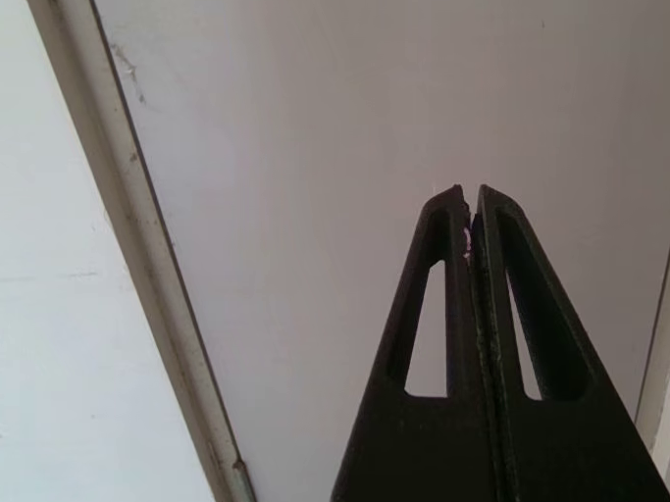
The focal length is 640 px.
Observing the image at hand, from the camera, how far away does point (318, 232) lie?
0.637 metres

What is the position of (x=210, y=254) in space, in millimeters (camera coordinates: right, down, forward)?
(-122, 3, 658)

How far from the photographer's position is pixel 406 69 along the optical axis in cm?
54.0

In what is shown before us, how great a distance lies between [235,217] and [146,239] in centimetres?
9.3

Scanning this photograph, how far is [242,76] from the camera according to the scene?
1.815ft

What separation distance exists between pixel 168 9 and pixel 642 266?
1.685 ft

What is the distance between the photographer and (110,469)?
80.8 cm

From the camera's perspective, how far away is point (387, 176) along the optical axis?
59.9 cm

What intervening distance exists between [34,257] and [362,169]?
1.039ft

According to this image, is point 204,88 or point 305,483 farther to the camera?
point 305,483

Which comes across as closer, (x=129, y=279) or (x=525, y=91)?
(x=525, y=91)

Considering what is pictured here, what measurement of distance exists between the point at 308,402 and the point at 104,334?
0.238 m

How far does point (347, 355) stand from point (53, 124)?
0.372 metres

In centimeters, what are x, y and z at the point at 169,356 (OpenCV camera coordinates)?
(-17.6, 11.3, 72.1)

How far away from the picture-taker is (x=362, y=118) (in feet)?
1.862

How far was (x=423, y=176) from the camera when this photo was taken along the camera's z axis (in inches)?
23.52

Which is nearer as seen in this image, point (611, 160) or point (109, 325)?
point (611, 160)

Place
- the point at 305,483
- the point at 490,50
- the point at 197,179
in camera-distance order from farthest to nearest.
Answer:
the point at 305,483
the point at 197,179
the point at 490,50

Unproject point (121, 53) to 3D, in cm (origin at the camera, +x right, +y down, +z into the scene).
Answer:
(-17.4, -16.3, 54.7)

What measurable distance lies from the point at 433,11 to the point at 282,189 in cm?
21.3

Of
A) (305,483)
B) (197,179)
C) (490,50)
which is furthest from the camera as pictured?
(305,483)

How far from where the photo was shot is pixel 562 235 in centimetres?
62.7

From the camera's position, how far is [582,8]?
0.501 m
